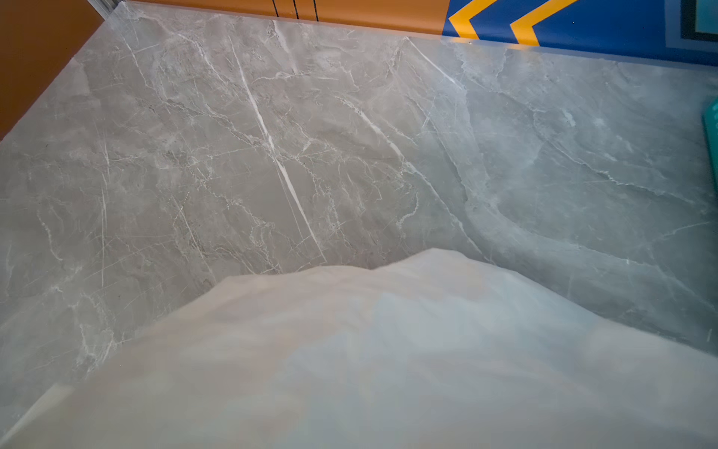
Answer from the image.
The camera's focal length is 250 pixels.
Q: What is the true 3D distance from the spot at pixel (588, 170) to the spot at pixel (253, 26)?
[a] 0.491 m [b] 0.766 m
A: a
Q: I'd like to know which is nearer the camera: the spot at pixel (588, 170) or the spot at pixel (169, 393).
[a] the spot at pixel (169, 393) [b] the spot at pixel (588, 170)
A: a
Q: Along the viewing direction, how far away is the spot at pixel (144, 282)?
[a] 0.064 m [b] 0.262 m [c] 0.129 m
A: b
Q: Who's farther from the camera here, the spot at pixel (137, 164) or the spot at pixel (253, 26)?
[a] the spot at pixel (253, 26) [b] the spot at pixel (137, 164)
A: a
Q: What is the depth value of the spot at pixel (317, 31)?
[a] 0.175 m [b] 0.382 m
A: b
Q: Give the depth of the spot at pixel (245, 133) relative to the camera.
[a] 0.155 m [b] 0.673 m [c] 0.075 m [d] 0.323 m
A: d
Q: How much distance lies between the spot at pixel (245, 133) and the spot at pixel (137, 164), point to point?
[a] 0.139 m [b] 0.227 m [c] 0.085 m [d] 0.052 m
A: a
